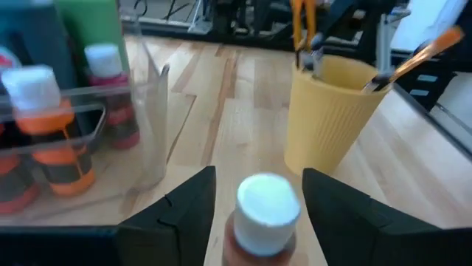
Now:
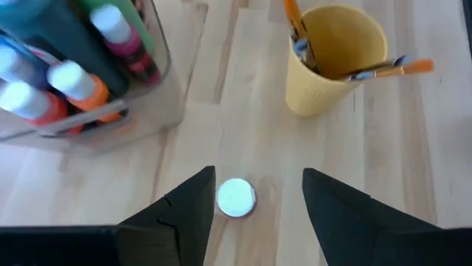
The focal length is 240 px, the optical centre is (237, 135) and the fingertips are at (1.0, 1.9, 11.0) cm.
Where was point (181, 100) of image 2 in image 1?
[163, 161]
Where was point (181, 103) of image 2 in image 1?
[162, 163]
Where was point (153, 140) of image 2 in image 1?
[114, 204]
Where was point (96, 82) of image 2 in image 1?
[62, 101]
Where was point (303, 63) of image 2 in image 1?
[315, 78]
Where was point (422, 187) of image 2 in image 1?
out of view
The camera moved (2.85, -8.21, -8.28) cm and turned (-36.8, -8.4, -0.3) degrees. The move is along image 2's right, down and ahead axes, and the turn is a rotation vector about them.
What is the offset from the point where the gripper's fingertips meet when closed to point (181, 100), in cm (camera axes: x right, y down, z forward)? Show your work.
Same point in image 1: (163, 161)
Lens distortion: small
Corrected for the turn = (163, 161) rotated by (36.8, 8.4, 0.3) degrees = (193, -6)
Disparity in y = -6 - 100 = -106 px
Pixels from centre = -6 - 135 = -141 px
Depth = (focal length · move down - pixels from centre · move ahead) / disparity = (240 · (-8.21) - (-141) · (-8.28)) / (-106) = (-1970.4 - 1167.48) / (-106) = -3137.88 / (-106) = 29.6 cm
Right of the camera = (x - centre x) · depth / focal length = (181 - 237) · 29.6 / 240 = -6.9 cm
Down from the camera = (y - centre y) · depth / focal length = (100 - 135) · 29.6 / 240 = -4.3 cm
From the fingertips = (right, down, depth) - fingertips = (-6.9, -4.3, 29.6) - (1.0, 1.9, 11.0) = (-7.9, -6.2, 18.6) cm
Would closing now pinch that exact spot? no
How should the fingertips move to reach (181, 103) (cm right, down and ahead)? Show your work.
Same point in image 1: (162, 163)
Lens distortion: small
Corrected for the turn = (162, 163) rotated by (36.8, 8.4, 0.3) degrees = (193, -3)
Disparity in y = -3 - 103 = -106 px
Pixels from centre = -3 - 135 = -138 px
Depth = (focal length · move down - pixels from centre · move ahead) / disparity = (240 · (-8.21) - (-138) · (-8.28)) / (-106) = (-1970.4 - 1142.64) / (-106) = -3113.04 / (-106) = 29.4 cm
Right of the camera ≈ -7.0 cm
Down from the camera ≈ -4.0 cm
From the fingertips = (right, down, depth) - fingertips = (-7.0, -4.0, 29.4) - (1.0, 1.9, 11.0) = (-8.0, -5.9, 18.4) cm
Would closing now pinch that exact spot? no
